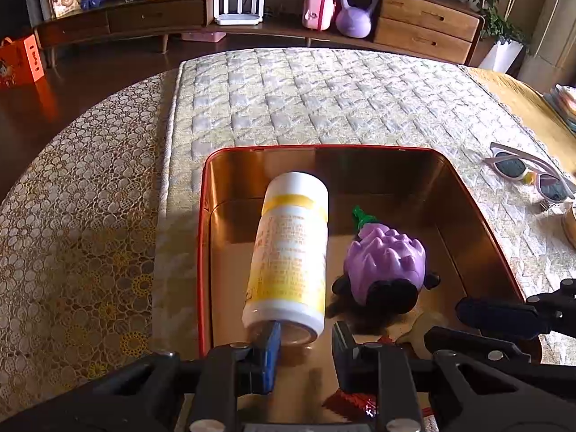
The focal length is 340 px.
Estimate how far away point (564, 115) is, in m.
0.496
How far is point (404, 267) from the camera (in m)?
0.187
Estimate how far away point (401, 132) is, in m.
0.359
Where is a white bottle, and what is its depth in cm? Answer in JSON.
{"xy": [285, 285], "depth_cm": 17.0}
